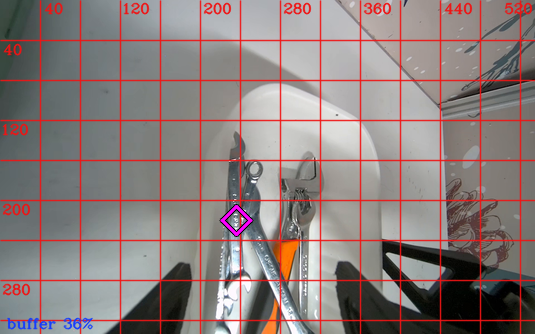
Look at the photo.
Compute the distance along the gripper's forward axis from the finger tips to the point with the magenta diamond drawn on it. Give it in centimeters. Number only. 5.8
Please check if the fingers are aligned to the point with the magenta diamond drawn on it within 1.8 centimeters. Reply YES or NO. NO
